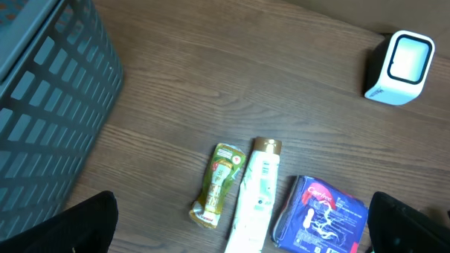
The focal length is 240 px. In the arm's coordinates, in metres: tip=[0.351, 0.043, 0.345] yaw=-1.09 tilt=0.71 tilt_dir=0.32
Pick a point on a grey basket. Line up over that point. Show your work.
Grey basket: at (62, 68)
Spot straight below the gripper: (211, 185)
Error right in the picture ≈ -0.167 m
Error up in the picture ≈ 0.121 m
Picture right, in the arm's axes = (cos(yaw), sin(yaw)) = (cos(-1.09), sin(-1.09)) = (0.462, -0.887)
Picture up, in the arm's axes = (-sin(yaw), cos(yaw)) = (0.887, 0.462)
Move = error right × picture right + error up × picture up = -0.167 × (0.462, -0.887) + 0.121 × (0.887, 0.462) = (0.030, 0.204) m
New position = tip + move = (0.351, 0.043) + (0.030, 0.204) = (0.381, 0.247) m
Length of the move = √(0.030² + 0.204²) = 0.206 m
Lined up already (within 0.02 m)? 0.206 ≥ 0.02, so no
